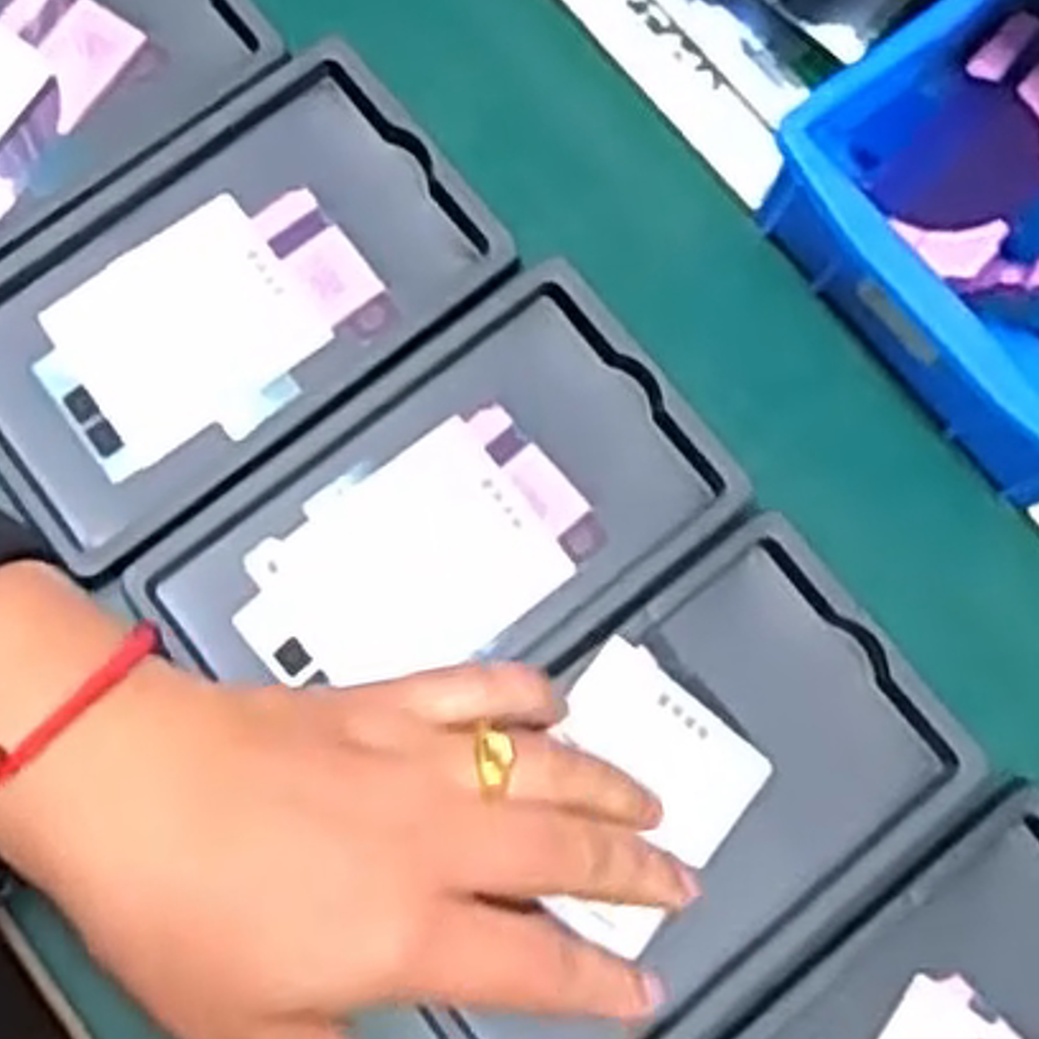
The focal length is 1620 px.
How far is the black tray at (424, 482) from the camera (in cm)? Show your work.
Opposite edges: (194, 668), (626, 335)
True span ≈ 15.6 cm
Span in the image = √((626 - 194)² + (668 - 335)²) = 545 px
Distance from the camera = focal length × true span / span in the image = 1620 × 15.6 / 545 = 46.4 cm
